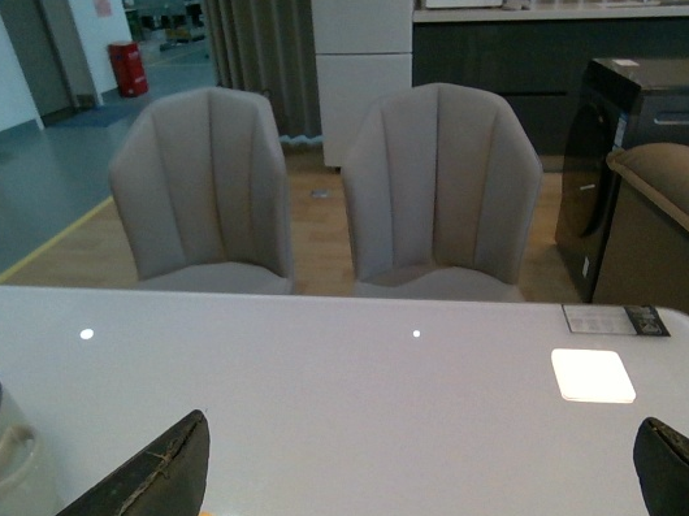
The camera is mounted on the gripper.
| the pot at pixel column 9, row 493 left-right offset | 28 cm to the left. |
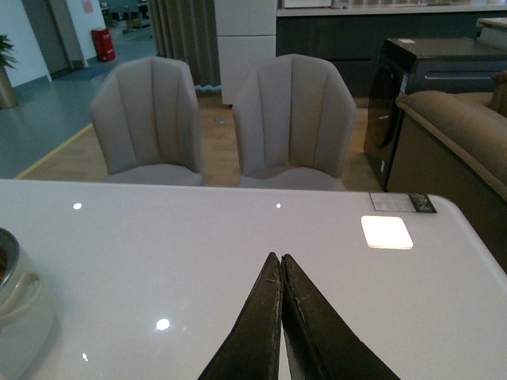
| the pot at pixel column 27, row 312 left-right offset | 27 cm to the left. |
